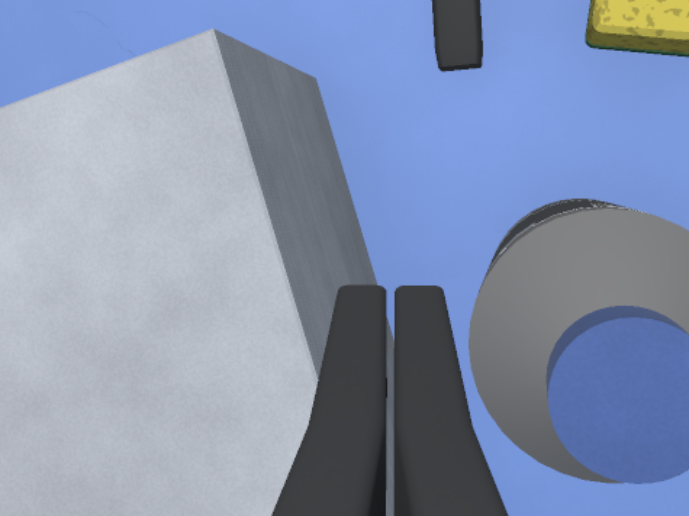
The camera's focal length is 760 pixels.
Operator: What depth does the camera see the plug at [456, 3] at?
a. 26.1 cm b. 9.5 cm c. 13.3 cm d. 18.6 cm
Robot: a
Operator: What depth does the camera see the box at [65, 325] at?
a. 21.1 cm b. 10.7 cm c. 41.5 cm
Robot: a
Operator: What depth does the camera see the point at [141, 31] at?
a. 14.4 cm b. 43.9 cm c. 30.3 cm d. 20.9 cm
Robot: c
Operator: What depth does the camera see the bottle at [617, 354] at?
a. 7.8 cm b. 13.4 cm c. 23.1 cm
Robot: b
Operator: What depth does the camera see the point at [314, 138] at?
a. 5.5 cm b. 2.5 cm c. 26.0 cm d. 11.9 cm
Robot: c
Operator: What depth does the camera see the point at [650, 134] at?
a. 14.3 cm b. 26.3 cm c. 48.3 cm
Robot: b
